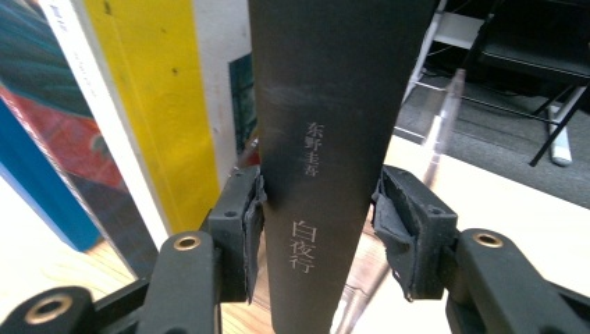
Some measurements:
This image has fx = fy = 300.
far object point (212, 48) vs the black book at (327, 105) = point (212, 48)
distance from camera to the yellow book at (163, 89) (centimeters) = 11.2
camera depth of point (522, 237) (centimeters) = 27.3
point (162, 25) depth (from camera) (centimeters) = 10.0
